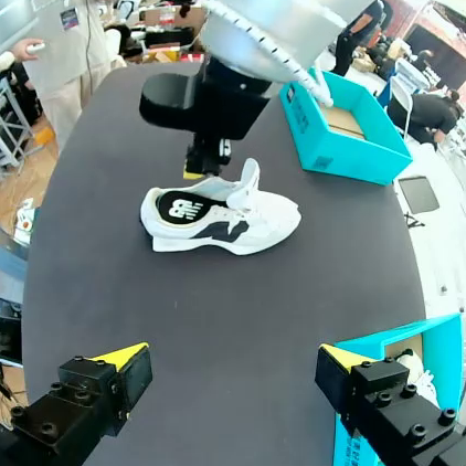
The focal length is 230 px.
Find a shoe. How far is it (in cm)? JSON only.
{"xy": [234, 218], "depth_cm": 36.5}
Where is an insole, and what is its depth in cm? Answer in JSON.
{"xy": [180, 208], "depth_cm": 36.2}
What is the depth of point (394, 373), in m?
0.060
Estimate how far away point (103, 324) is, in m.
0.360
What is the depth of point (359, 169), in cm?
51.2
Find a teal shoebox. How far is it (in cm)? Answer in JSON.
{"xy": [374, 158], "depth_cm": 46.1}
